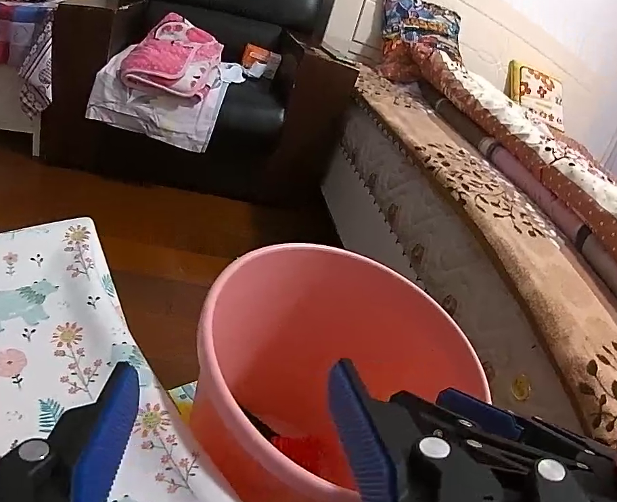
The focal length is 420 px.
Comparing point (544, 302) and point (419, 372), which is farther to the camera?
point (544, 302)

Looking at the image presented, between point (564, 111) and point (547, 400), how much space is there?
2.179 meters

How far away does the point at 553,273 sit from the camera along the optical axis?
0.596 m

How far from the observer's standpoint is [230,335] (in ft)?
1.042

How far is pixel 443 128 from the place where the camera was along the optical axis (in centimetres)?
109.2

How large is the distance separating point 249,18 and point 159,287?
1103mm

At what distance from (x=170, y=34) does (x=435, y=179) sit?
0.954 meters

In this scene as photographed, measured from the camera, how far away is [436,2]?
1.568 meters

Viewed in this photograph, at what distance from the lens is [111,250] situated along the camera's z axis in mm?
981

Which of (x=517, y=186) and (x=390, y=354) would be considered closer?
(x=390, y=354)

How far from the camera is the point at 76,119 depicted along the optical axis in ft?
3.487

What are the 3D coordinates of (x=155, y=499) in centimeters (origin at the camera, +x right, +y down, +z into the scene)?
(-7.4, 12.9, 17.7)

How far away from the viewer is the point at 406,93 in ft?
4.424

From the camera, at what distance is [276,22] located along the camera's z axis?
4.785 feet

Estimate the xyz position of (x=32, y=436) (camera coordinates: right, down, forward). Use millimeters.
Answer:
(-145, 101, 173)

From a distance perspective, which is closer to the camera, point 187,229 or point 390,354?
point 390,354

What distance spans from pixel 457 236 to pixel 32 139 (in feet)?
4.570
